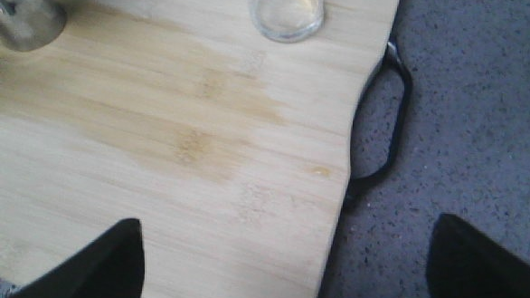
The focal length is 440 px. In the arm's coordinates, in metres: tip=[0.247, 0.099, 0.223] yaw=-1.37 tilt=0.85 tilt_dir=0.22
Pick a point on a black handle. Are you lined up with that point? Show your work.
Black handle: pixel (358, 186)
Going straight down, the gripper lands at: (301, 294)
Gap right in the picture ≈ 0.032 m
Gap up in the picture ≈ 0.051 m
Picture right, in the arm's axes = (cos(yaw), sin(yaw)) = (cos(-1.37), sin(-1.37)) = (0.199, -0.980)
Picture up, in the arm's axes = (-sin(yaw), cos(yaw)) = (0.980, 0.199)
Move = gap right × picture right + gap up × picture up = 0.032 × (0.199, -0.980) + 0.051 × (0.980, 0.199) = (0.056, -0.021) m
Target = tip + move = (0.247, 0.099) + (0.056, -0.021) = (0.303, 0.078) m
Length of the move = √(0.056² + (-0.021)²) = 0.060 m
Lined up (within 0.02 m)? 0.060 ≥ 0.02, so no
